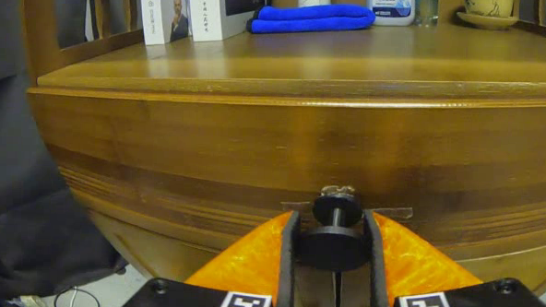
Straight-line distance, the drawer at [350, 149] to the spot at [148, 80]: 13 centimeters.
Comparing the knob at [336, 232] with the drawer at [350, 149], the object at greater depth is the drawer.
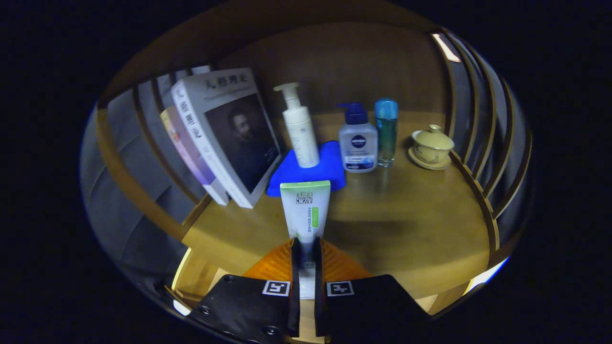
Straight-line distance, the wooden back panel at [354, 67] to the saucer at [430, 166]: 26 centimeters.
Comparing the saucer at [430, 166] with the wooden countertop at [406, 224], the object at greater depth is the saucer.
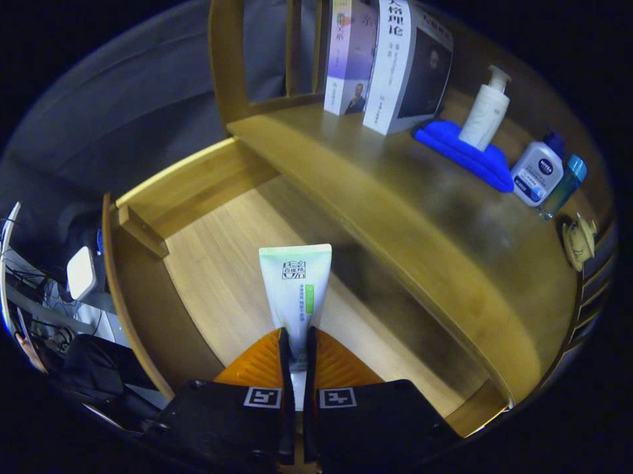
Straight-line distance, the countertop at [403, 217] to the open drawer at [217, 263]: 19 centimeters.
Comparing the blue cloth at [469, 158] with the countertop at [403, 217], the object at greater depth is the blue cloth.
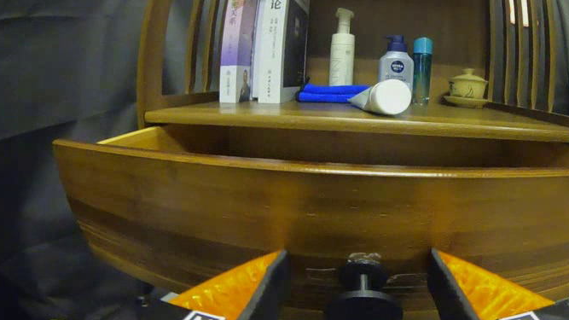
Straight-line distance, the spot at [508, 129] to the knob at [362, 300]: 23 centimeters.
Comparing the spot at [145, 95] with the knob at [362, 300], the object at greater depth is the spot at [145, 95].
